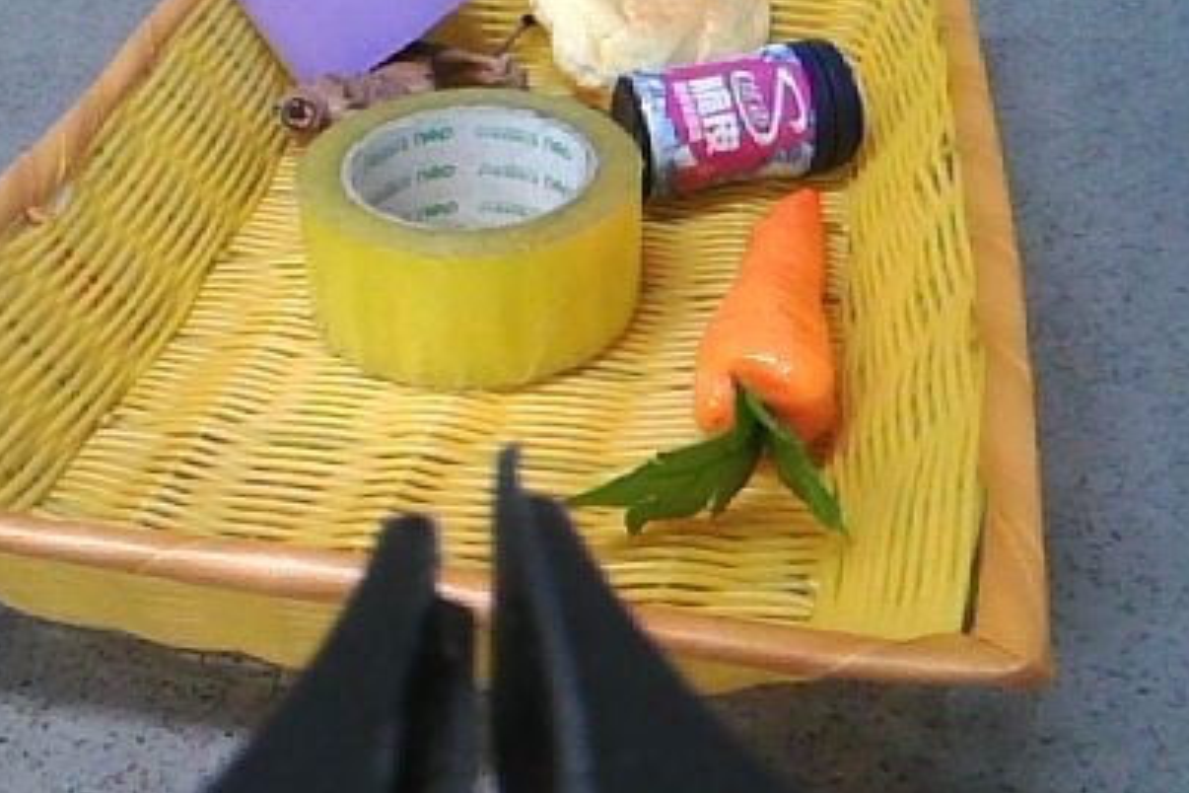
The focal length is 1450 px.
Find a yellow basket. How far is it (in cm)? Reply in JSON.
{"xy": [107, 312], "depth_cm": 46.2}
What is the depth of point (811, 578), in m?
0.37
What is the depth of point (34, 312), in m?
0.44
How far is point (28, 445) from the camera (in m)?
0.41
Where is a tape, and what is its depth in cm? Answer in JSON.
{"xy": [465, 238], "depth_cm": 42.8}
